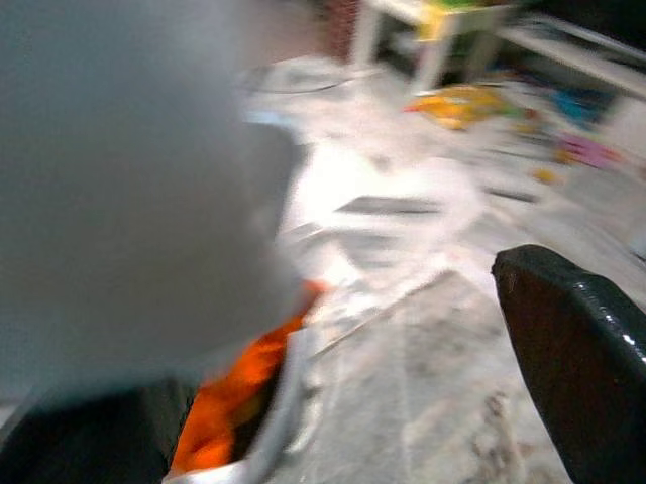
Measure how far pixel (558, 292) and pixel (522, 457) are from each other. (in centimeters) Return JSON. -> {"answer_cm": 92.2}
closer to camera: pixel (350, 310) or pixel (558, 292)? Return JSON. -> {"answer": "pixel (558, 292)"}
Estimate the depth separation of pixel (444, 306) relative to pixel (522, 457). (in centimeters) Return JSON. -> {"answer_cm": 21.4}
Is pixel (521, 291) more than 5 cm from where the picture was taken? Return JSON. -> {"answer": true}
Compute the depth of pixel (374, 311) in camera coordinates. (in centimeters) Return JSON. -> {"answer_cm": 98.8}
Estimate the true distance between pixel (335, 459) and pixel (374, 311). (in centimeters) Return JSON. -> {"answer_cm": 34.1}
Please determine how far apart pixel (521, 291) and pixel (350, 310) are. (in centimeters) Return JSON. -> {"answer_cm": 91.2}
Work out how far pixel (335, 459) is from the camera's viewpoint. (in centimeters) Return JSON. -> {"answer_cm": 77.1}
